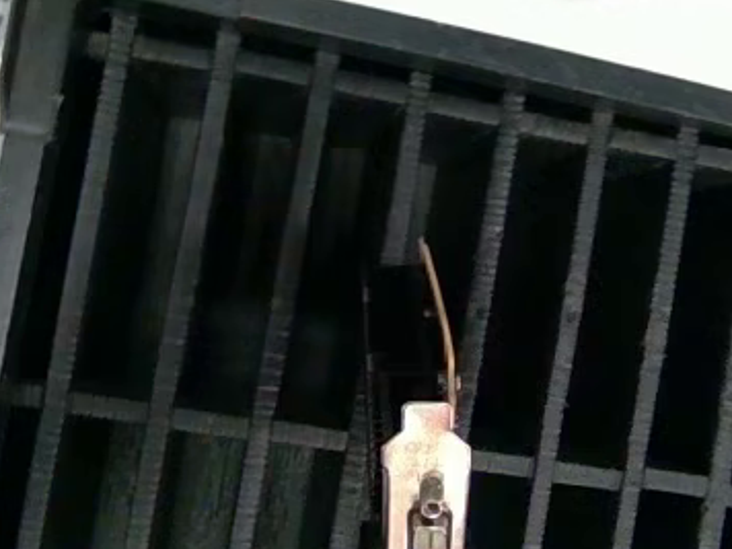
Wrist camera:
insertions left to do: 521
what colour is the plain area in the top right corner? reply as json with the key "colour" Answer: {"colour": "white"}
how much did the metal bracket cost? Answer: i can't tell its price from a photo.
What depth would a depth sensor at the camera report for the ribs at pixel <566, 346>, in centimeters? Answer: 33.4 cm
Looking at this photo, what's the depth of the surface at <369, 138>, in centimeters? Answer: 37.3 cm
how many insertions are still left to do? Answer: there are 521 insertions left to do.
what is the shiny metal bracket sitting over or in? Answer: it's over a dark rack with long parallel slats.
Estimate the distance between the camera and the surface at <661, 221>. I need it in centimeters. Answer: 34.0 cm
